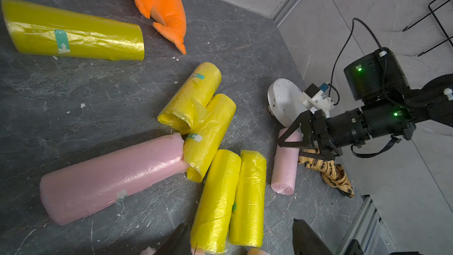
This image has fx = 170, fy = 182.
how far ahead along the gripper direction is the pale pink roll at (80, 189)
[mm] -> 60 mm ahead.
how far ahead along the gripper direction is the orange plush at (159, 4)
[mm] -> 306 mm ahead.
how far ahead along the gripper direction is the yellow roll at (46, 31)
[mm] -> 160 mm ahead.
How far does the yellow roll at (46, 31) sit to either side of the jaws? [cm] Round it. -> Best guess: 22 cm to the left.
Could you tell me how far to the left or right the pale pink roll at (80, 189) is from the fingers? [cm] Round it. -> 15 cm to the left to line up with the pale pink roll at (80, 189).
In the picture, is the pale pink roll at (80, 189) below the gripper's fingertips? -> No.
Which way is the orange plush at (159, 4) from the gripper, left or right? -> Left!
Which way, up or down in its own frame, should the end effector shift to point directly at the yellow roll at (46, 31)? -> To aim directly at the yellow roll at (46, 31), the end effector must shift, in its own frame, up.
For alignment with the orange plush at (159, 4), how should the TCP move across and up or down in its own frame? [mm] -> To line the gripper up with the orange plush at (159, 4) in its own frame, it should move 147 mm to the left and 148 mm up.
